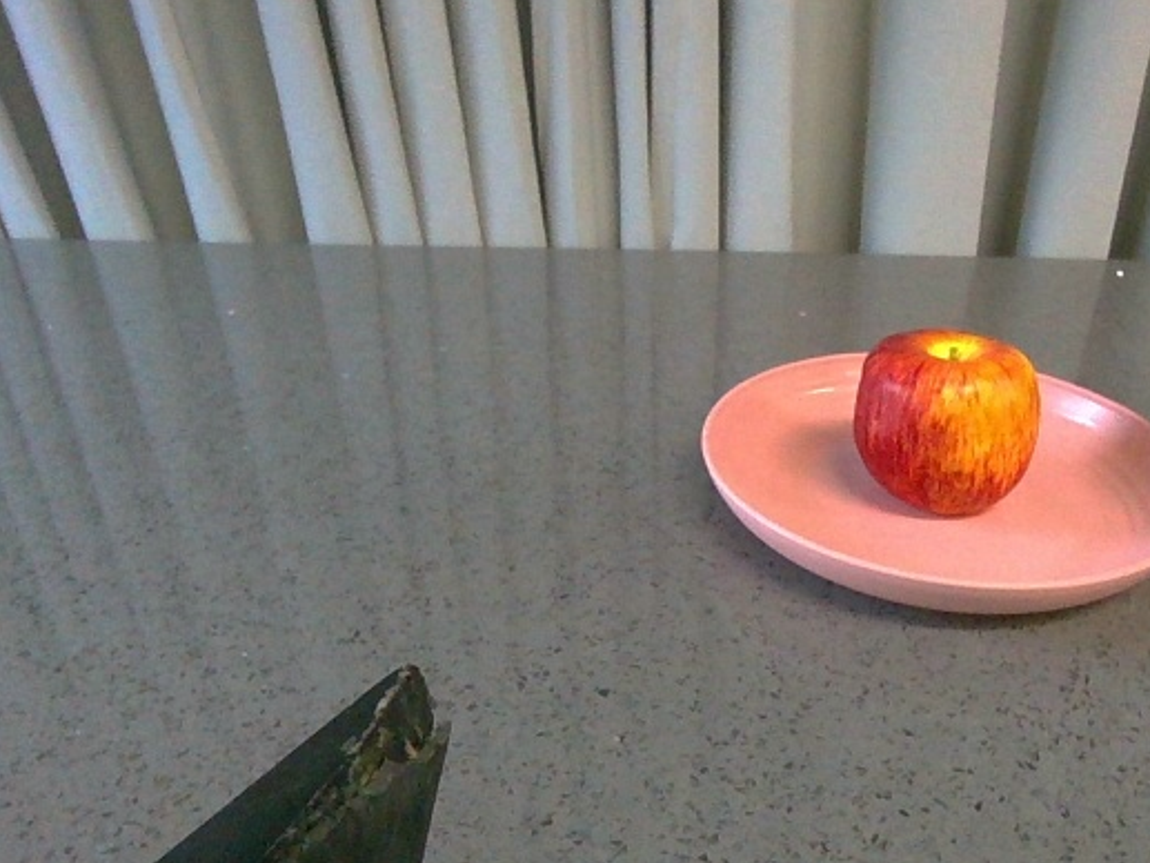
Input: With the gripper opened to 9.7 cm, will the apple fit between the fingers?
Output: Yes.
